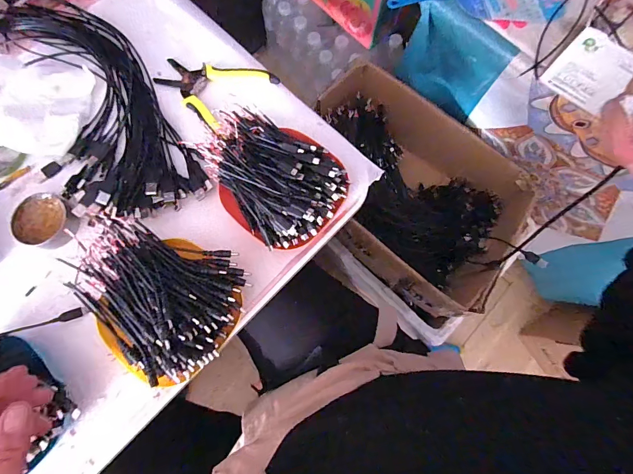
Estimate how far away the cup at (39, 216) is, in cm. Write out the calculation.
Opposite edges: (10, 218), (68, 218)
Real span ≈ 6.9 cm
Span in the image = 68 - 10 = 58 px
Focal length ≈ 360 px
Depth = focal length * real span / span in the image = 360 * 6.9 / 58 = 42.8 cm
